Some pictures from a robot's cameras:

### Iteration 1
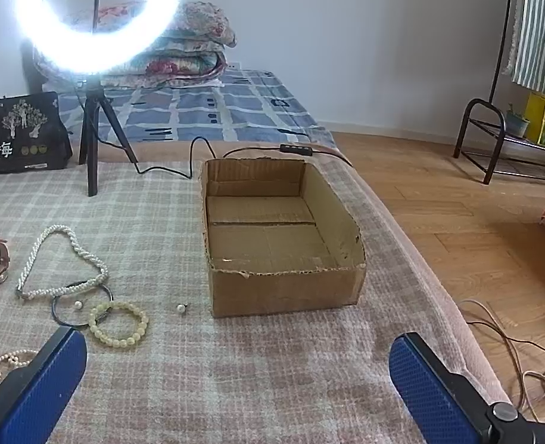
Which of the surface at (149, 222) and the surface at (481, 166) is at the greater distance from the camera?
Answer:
the surface at (481, 166)

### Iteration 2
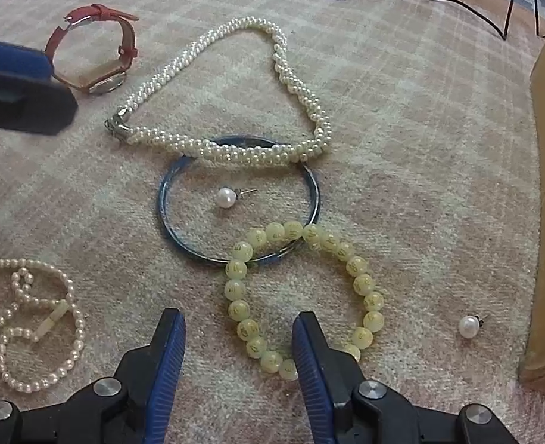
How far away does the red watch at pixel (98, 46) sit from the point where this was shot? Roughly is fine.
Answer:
24 centimetres
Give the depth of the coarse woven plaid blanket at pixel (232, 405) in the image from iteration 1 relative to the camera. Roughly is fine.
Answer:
29 centimetres
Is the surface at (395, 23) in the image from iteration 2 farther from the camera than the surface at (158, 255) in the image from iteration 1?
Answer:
no
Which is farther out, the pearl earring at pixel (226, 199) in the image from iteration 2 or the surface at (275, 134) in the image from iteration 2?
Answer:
the surface at (275, 134) in the image from iteration 2
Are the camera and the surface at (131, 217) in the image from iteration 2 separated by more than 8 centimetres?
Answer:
yes
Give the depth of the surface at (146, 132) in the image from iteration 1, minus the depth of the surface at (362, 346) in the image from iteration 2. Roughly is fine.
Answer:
72 centimetres
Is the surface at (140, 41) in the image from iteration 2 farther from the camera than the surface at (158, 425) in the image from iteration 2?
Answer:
yes
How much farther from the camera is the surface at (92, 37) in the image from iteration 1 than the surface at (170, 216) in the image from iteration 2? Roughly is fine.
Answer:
32 centimetres
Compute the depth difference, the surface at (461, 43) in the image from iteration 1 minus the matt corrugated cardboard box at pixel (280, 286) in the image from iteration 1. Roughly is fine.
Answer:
144 centimetres
